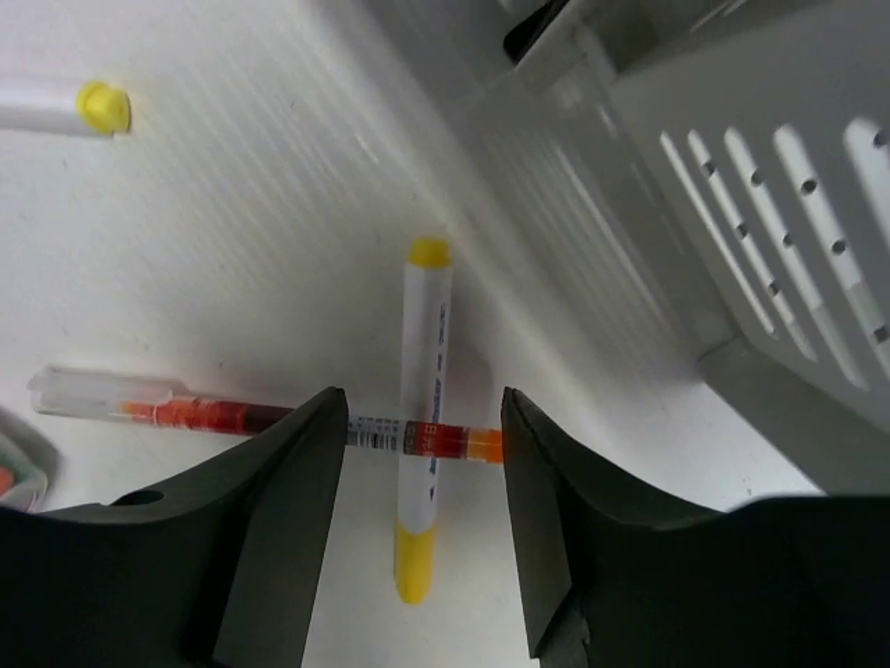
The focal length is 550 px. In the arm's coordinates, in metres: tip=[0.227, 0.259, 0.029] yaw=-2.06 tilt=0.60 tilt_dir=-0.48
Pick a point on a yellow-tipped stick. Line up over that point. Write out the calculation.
Yellow-tipped stick: at (424, 348)
Going straight down, the gripper lands at: (424, 383)
Offset right in the image ~ 0.000 m
Offset up in the image ~ 0.010 m
Image right, in the arm's axes = (cos(yaw), sin(yaw)) = (cos(-2.06), sin(-2.06)) = (-0.470, -0.883)
Image up, in the arm's axes = (-sin(yaw), cos(yaw)) = (0.883, -0.470)
Move = offset right * image right + offset up * image up = 0.000 * (-0.470, -0.883) + 0.010 * (0.883, -0.470) = (0.009, -0.005) m
New position = tip + move = (0.227, 0.259) + (0.009, -0.005) = (0.236, 0.254) m
Length of the move = sqrt(0.009**2 + (-0.005)**2) = 0.010 m
Lined up already (within 0.02 m)? 0.010 < 0.02, so yes
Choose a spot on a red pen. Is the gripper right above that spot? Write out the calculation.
Red pen: at (209, 414)
Going straight down, the gripper lands at: (424, 383)
Offset right in the image ~ -0.066 m
Offset up in the image ~ -0.010 m
Image right, in the arm's axes = (cos(yaw), sin(yaw)) = (cos(-2.06), sin(-2.06)) = (-0.470, -0.883)
Image up, in the arm's axes = (-sin(yaw), cos(yaw)) = (0.883, -0.470)
Move = offset right * image right + offset up * image up = -0.066 * (-0.470, -0.883) + (-0.010) * (0.883, -0.470) = (0.022, 0.063) m
New position = tip + move = (0.227, 0.259) + (0.022, 0.063) = (0.249, 0.322) m
Length of the move = sqrt(0.022**2 + 0.063**2) = 0.067 m
Lined up (within 0.02 m)? 0.067 >= 0.02, so no
